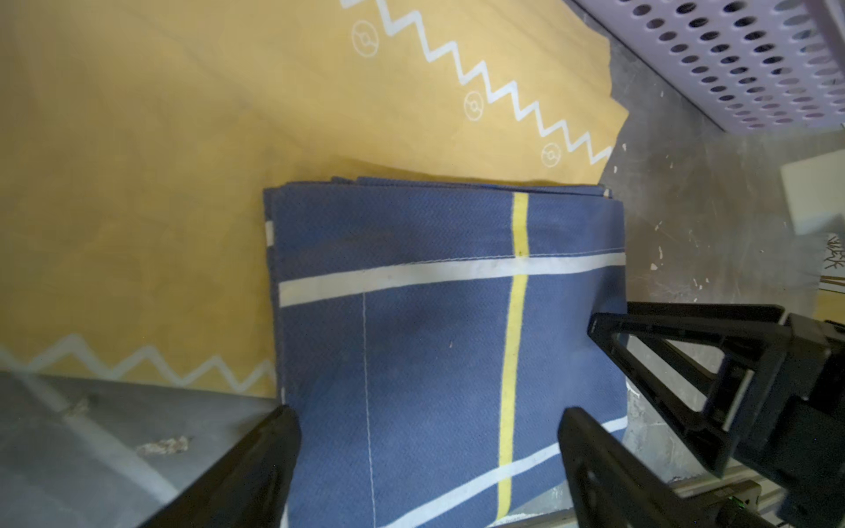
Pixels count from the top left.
The planar move that aligns the end effector with the yellow cloth at [183, 160] is 7.8 cm left and 7.1 cm up.
Ignoring sideways offset, the yellow cloth at [183, 160] is ahead of the fingertips along the gripper's pointing direction by 3.6 cm.
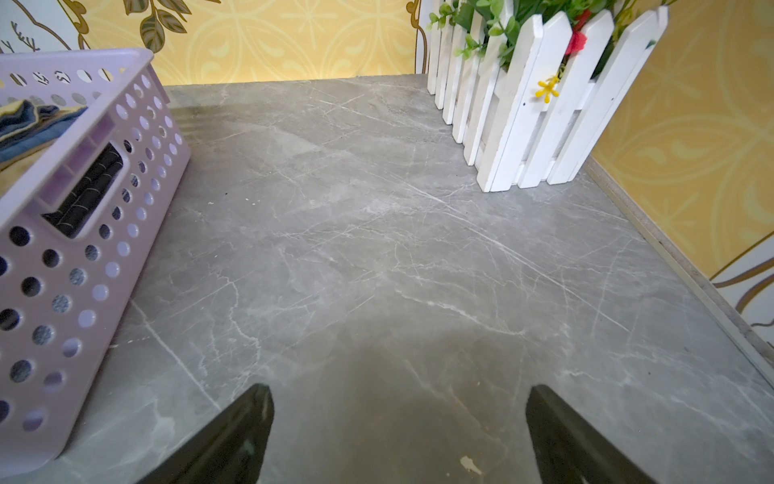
The planar move that aligns the end effector with the basket at [84, 251] is 16.2 cm left and 2.1 cm up.
Ignoring sideways offset, the basket at [84, 251] is ahead of the fingertips along the gripper's pointing direction by 6.1 cm.
